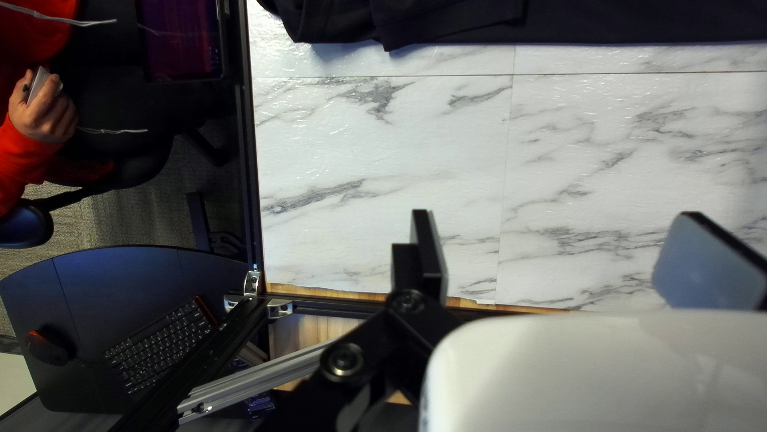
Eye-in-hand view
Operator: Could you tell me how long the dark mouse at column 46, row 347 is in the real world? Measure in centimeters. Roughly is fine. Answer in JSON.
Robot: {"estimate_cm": 10}
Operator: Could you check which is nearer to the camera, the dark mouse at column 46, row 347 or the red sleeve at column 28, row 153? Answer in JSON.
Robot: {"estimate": "red sleeve"}
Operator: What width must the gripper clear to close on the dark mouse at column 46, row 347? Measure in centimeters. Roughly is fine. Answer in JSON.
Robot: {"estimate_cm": 7}
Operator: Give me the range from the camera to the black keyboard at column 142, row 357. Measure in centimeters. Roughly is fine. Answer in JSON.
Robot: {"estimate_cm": 88}
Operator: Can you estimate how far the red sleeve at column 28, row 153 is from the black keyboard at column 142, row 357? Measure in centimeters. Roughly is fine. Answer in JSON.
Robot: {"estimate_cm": 45}
